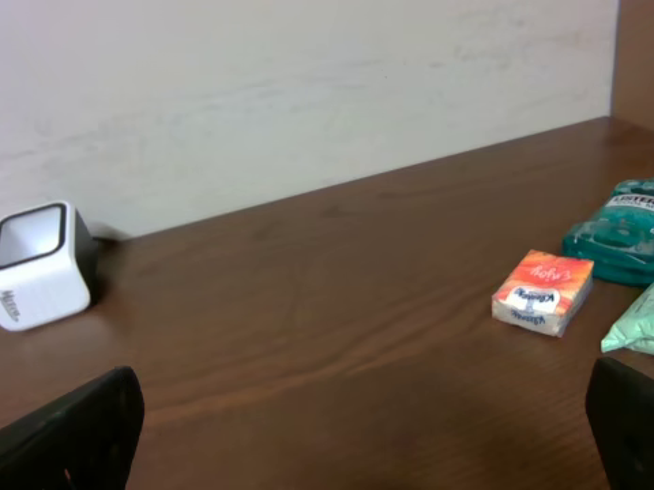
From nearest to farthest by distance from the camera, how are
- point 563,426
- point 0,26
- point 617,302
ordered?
point 563,426 < point 617,302 < point 0,26

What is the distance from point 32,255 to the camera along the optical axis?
45.0 centimetres

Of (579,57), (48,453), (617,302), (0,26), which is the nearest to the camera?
(48,453)

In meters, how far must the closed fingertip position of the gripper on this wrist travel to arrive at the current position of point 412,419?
0.207

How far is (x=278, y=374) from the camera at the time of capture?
34.0cm

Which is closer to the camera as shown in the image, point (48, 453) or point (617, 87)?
point (48, 453)

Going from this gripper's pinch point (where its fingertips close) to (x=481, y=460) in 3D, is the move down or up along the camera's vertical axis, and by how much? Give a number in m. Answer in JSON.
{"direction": "down", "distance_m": 0.089}

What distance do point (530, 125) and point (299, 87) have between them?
348mm

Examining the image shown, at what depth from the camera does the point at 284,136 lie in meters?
0.570

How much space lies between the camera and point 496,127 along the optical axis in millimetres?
626

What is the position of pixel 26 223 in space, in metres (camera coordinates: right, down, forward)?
(-0.315, -0.022, 0.483)

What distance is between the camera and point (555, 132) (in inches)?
24.98

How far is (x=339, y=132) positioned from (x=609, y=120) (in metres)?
0.412

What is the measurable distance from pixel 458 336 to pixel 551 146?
0.396 m

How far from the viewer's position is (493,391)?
11.17 inches

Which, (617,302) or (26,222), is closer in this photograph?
(617,302)

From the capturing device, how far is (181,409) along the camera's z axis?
0.332 metres

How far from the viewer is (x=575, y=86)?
0.620 metres

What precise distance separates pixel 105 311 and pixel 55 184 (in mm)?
188

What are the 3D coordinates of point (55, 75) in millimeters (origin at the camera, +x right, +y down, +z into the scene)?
(-292, -183, 492)

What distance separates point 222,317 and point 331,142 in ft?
0.936

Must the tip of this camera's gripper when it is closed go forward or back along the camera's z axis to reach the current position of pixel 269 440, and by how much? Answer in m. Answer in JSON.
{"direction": "forward", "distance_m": 0.197}

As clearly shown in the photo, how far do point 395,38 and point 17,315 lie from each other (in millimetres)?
511

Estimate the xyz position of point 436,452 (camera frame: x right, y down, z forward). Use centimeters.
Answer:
(6.5, 12.3, 25.7)

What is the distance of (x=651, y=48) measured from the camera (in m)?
0.549

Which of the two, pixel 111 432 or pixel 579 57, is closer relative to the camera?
pixel 111 432

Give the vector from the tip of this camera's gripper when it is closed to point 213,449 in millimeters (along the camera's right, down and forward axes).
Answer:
(-80, 101, 201)
